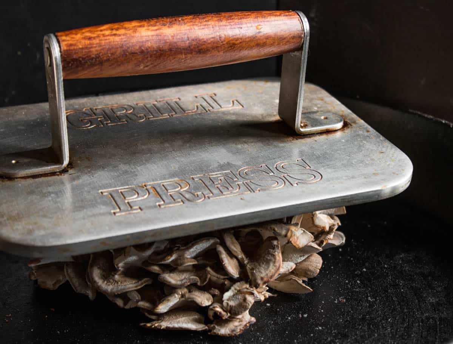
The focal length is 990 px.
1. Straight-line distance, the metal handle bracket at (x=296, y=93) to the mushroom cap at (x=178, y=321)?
5.0 in.
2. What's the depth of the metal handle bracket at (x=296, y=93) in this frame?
19.5 in.
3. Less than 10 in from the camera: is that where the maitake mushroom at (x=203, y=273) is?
Nope.
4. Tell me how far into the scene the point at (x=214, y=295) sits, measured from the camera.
18.1 in.
